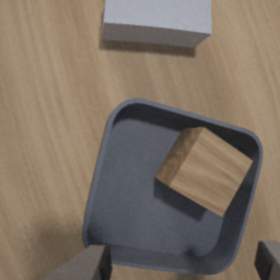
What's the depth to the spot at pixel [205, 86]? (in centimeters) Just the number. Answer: 21.6
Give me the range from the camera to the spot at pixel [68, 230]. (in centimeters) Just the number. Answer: 20.1
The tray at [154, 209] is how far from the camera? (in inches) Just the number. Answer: 8.2
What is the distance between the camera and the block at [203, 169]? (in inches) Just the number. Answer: 6.7
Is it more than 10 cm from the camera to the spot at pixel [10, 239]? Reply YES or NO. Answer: YES
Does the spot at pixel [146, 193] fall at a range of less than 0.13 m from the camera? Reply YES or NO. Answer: NO
